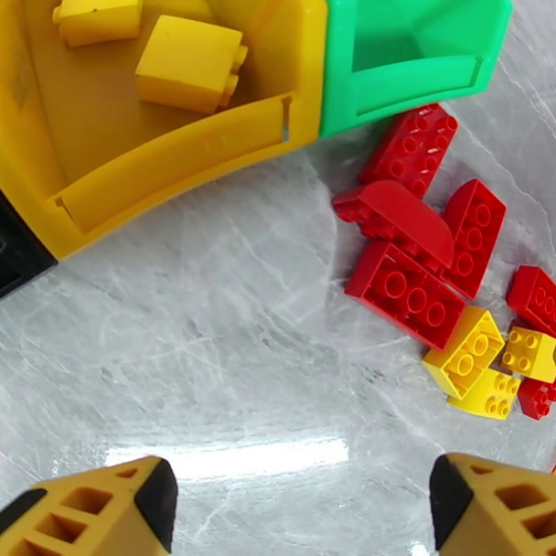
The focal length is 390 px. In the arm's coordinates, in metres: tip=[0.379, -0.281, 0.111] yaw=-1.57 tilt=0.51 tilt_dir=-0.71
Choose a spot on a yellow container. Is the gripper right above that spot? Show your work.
Yellow container: at (81, 155)
Where the gripper would land: (237, 365)
Error right in the image ≈ -0.076 m
Error up in the image ≈ 0.102 m
Image right, in the arm's axes = (cos(yaw), sin(yaw)) = (cos(-1.57), sin(-1.57)) = (0.001, -1.000)
Image up, in the arm's axes = (-sin(yaw), cos(yaw)) = (1.000, 0.001)
Move = error right × image right + error up × image up = -0.076 × (0.001, -1.000) + 0.102 × (1.000, 0.001) = (0.102, 0.076) m
New position = tip + move = (0.379, -0.281) + (0.102, 0.076) = (0.481, -0.205) m
Distance to move = √(0.102² + 0.076²) = 0.127 m
Lined up (within 0.02 m)? 0.127 ≥ 0.02, so no
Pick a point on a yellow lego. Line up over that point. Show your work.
Yellow lego: at (190, 62)
Where the gripper would land: (237, 365)
Error right in the image ≈ -0.027 m
Error up in the image ≈ 0.133 m
Image right, in the arm's axes = (cos(yaw), sin(yaw)) = (cos(-1.57), sin(-1.57)) = (0.001, -1.000)
Image up, in the arm's axes = (-sin(yaw), cos(yaw)) = (1.000, 0.001)
Move = error right × image right + error up × image up = -0.027 × (0.001, -1.000) + 0.133 × (1.000, 0.001) = (0.133, 0.027) m
New position = tip + move = (0.379, -0.281) + (0.133, 0.027) = (0.512, -0.254) m
Distance to move = √(0.133² + 0.027²) = 0.136 m
Already lined up (within 0.02 m)? 0.136 ≥ 0.02, so no
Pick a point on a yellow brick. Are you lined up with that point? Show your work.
Yellow brick: at (528, 356)
Where the gripper would land: (237, 365)
Error right in the image ≈ 0.191 m
Error up in the image ≈ -0.013 m (as if seen from straight overhead; perspective puts the point's pixel above the landing spot)
Image right, in the arm's axes = (cos(yaw), sin(yaw)) = (cos(-1.57), sin(-1.57)) = (0.001, -1.000)
Image up, in the arm's axes = (-sin(yaw), cos(yaw)) = (1.000, 0.001)
Move = error right × image right + error up × image up = 0.191 × (0.001, -1.000) + (-0.013) × (1.000, 0.001) = (-0.013, -0.191) m
New position = tip + move = (0.379, -0.281) + (-0.013, -0.191) = (0.366, -0.472) m
Distance to move = √((-0.013)² + (-0.191)²) = 0.191 m
Lined up (within 0.02 m)? 0.191 ≥ 0.02, so no
